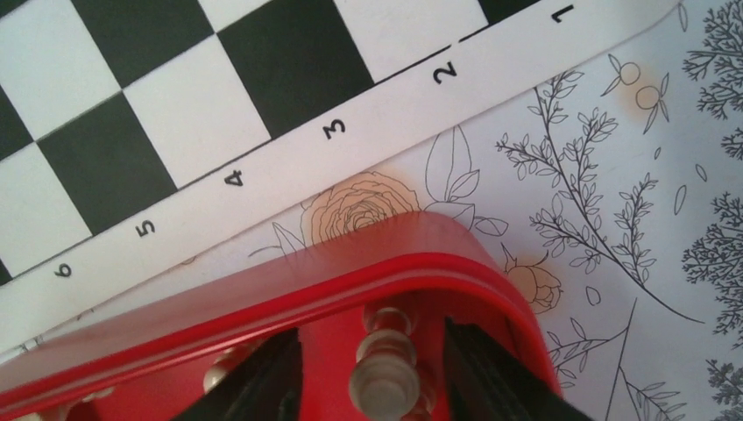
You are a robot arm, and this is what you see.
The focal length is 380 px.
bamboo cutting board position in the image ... not in this picture
